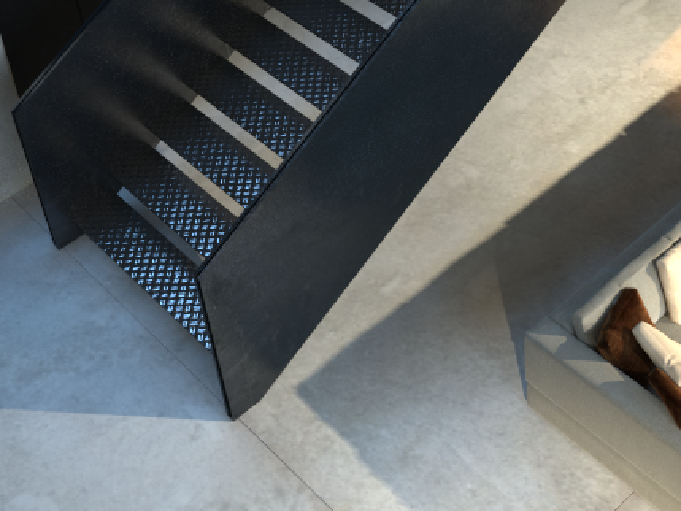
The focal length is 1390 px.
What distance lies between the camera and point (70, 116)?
8.12 meters

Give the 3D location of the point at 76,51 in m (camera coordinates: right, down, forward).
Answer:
(-1.49, -1.14, 7.88)

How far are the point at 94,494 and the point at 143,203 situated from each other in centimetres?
172

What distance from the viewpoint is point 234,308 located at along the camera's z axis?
23.5ft

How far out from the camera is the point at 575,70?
9234 millimetres

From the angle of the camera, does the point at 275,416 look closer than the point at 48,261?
Yes

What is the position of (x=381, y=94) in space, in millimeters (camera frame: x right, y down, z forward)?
(206, -805, 7064)

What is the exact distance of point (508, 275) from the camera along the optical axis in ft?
26.7

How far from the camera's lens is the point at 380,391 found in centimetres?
771

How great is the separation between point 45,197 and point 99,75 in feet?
2.61

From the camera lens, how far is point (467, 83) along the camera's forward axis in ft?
24.7

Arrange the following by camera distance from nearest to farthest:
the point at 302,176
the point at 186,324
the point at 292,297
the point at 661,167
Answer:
the point at 302,176
the point at 292,297
the point at 186,324
the point at 661,167

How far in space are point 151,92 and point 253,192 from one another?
3.11 feet

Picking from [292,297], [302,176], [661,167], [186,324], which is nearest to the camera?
[302,176]

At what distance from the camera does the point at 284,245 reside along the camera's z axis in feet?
23.6

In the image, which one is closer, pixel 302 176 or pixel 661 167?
pixel 302 176

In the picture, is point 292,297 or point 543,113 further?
point 543,113

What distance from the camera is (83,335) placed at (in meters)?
8.19

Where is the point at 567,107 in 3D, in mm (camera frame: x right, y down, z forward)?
(1471, -944, 9004)

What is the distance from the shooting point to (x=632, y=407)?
265 inches

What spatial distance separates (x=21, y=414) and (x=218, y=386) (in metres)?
1.05

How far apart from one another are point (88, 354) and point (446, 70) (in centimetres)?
257

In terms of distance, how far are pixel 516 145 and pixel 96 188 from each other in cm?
260
